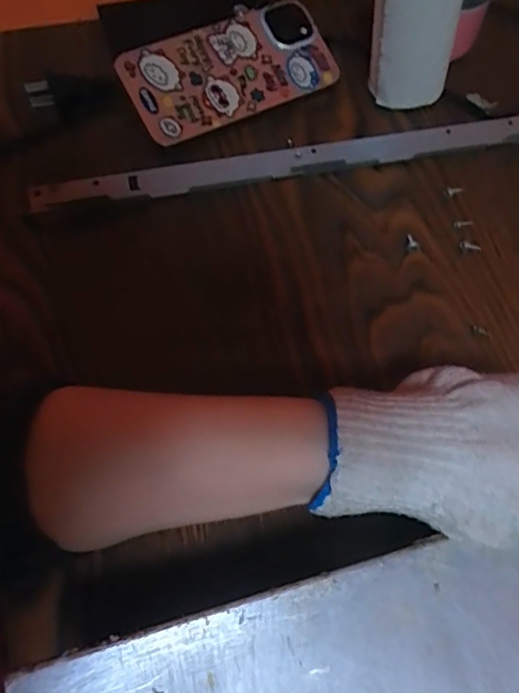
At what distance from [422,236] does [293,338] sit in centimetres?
10.5

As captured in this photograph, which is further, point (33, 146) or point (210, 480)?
point (33, 146)

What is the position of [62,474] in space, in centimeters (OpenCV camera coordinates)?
(-7.6, 4.9, 22.5)

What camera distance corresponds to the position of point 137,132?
373 mm

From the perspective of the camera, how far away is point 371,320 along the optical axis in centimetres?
33.6

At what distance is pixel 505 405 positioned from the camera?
21.5cm

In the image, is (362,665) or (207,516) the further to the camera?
(207,516)

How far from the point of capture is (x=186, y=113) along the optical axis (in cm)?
38.2

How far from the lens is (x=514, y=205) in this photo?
0.363 metres

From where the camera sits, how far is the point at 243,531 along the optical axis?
0.277 metres

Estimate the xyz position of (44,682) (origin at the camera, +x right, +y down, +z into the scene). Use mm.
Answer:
(-73, 115, 199)

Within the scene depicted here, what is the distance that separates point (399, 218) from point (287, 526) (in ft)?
0.661

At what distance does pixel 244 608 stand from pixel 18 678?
79mm

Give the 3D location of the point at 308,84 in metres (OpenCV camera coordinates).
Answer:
(0.034, -0.180, 0.392)

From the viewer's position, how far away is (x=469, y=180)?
37.1 centimetres

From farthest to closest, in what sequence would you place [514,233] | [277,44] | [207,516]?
[277,44] → [514,233] → [207,516]

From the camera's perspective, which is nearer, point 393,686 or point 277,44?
point 393,686

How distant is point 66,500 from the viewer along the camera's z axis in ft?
0.750

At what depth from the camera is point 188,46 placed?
383 millimetres

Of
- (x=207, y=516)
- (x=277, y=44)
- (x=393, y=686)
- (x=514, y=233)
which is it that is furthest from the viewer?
(x=277, y=44)

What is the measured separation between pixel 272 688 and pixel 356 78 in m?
0.377

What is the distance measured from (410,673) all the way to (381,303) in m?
0.202

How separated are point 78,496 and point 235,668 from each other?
0.287 feet
